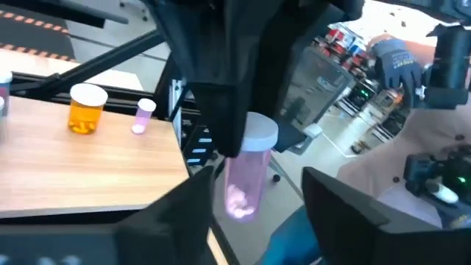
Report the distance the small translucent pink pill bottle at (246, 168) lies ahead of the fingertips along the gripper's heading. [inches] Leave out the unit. 0.6
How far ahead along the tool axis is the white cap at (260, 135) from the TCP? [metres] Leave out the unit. 0.009
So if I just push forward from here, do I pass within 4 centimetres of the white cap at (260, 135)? Yes
